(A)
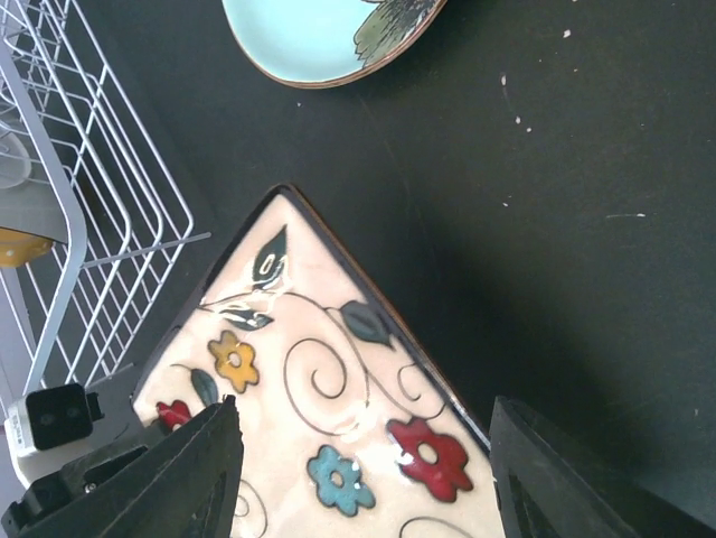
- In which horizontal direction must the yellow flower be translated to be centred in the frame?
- right
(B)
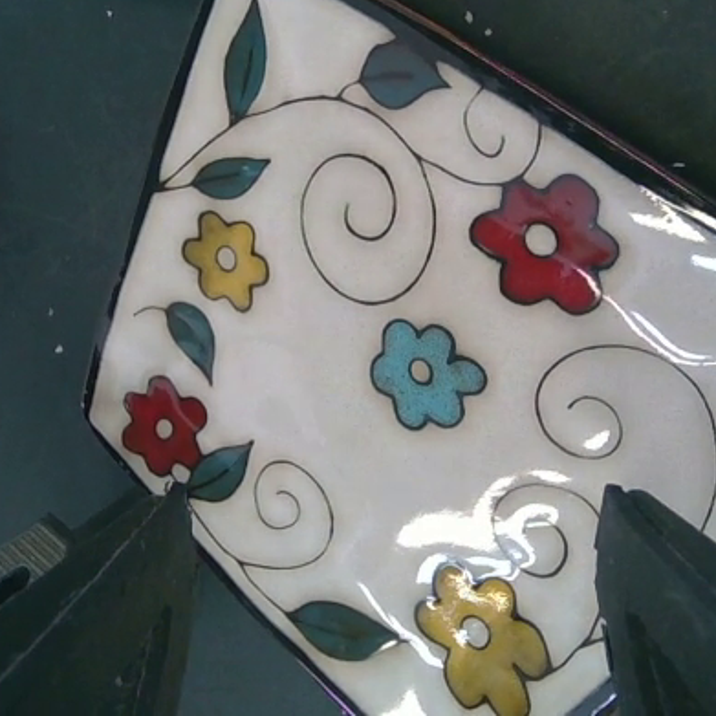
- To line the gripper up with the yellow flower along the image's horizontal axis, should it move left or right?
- right
